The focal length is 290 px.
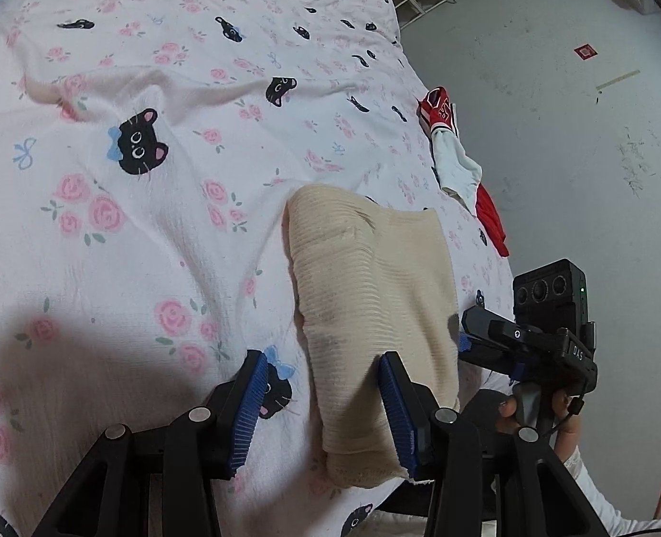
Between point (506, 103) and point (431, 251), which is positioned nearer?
point (431, 251)

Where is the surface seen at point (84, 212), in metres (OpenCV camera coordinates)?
(-0.088, -0.022, 0.077)

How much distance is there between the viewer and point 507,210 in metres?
1.157

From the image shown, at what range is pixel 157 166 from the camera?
10.5 centimetres

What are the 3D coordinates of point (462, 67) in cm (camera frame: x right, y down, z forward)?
(73.5, -112.2, 122.2)

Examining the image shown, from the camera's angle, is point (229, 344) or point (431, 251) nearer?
point (229, 344)

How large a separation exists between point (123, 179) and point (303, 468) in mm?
143

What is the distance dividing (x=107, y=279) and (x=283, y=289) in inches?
2.99

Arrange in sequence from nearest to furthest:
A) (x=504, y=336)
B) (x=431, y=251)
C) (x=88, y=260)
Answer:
1. (x=88, y=260)
2. (x=504, y=336)
3. (x=431, y=251)

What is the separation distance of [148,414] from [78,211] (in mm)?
76

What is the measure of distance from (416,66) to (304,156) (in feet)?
5.874

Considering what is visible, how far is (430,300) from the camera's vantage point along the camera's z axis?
0.174 m

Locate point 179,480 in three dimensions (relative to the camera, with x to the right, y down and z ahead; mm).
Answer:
(-34, 48, 47)

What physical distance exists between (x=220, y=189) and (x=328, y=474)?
144 mm

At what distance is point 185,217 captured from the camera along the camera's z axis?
0.108 metres

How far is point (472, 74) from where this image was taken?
1.189 metres

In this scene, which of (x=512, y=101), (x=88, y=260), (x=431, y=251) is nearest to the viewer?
(x=88, y=260)

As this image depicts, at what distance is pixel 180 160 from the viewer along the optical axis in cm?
11.5

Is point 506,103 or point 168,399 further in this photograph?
point 506,103

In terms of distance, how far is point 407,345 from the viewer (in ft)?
0.484

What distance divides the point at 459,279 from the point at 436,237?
11.4 centimetres

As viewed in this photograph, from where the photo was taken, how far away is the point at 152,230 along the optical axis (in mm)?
95

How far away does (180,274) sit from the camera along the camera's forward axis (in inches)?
3.81
